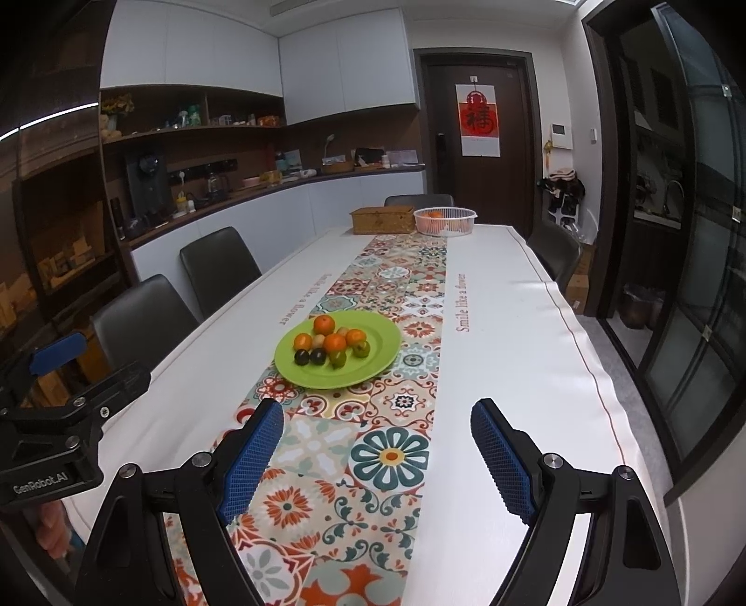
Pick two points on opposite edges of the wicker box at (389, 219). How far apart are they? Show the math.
True size: about 25.8 cm
Opposite edges: (352, 220), (414, 219)
Size in pixels = sqrt((414 - 352)^2 + (220 - 219)^2) = 62 px
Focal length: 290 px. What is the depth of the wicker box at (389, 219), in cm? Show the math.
Depth = focal length * true size / size in pixels = 290 * 25.8 / 62 = 120.7 cm
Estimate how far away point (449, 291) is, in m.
0.651
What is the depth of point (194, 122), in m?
1.102
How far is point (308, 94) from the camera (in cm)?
162.7
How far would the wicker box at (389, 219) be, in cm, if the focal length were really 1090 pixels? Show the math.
Depth = focal length * true size / size in pixels = 1090 * 25.8 / 62 = 453.6 cm
